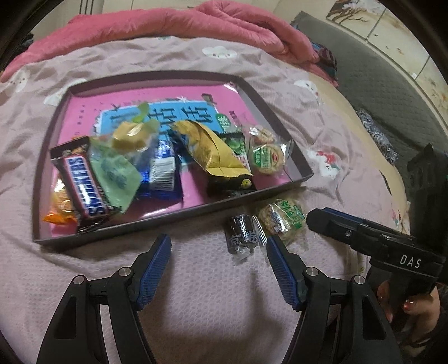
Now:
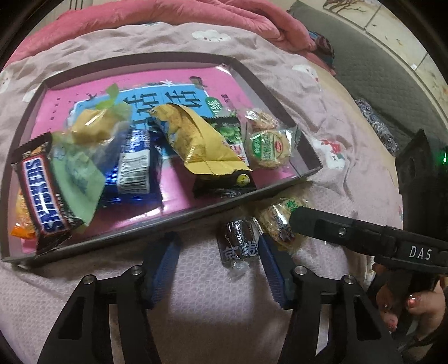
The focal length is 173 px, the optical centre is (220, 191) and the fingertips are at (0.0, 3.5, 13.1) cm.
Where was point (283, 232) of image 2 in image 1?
[277, 226]
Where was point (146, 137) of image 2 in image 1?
[171, 146]
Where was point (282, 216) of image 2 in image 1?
[276, 213]
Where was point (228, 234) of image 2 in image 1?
[233, 225]
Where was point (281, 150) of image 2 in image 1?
[276, 160]
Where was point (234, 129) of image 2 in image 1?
[240, 143]
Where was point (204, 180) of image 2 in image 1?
[215, 183]
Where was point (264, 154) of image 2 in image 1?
[263, 163]
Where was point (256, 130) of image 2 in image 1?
[258, 144]
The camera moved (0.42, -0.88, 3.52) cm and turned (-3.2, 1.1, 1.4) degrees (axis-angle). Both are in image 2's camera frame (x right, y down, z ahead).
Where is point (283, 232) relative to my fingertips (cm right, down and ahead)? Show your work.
In image 1: (277, 226)
Lens distortion: too large to triangulate
Depth ≈ 12.6 cm
Right of the camera ≈ 4.9 cm
Down from the camera ≈ 3.2 cm
From the fingertips = (right, down, depth) - fingertips = (4.9, 3.2, 12.6) - (0.0, 3.5, 13.1) = (4.9, -0.3, -0.5) cm
If I closed now, would that point be between the fingertips? maybe
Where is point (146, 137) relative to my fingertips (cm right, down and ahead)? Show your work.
In image 1: (171, 146)
Lens distortion: too large to triangulate
Depth ≈ 11.4 cm
Right of the camera ≈ -5.4 cm
Down from the camera ≈ -4.0 cm
From the fingertips = (right, down, depth) - fingertips = (-5.4, -4.0, 11.4) - (0.0, 3.5, 13.1) = (-5.4, -7.5, -1.7) cm
If I closed now, would that point be between the fingertips? no
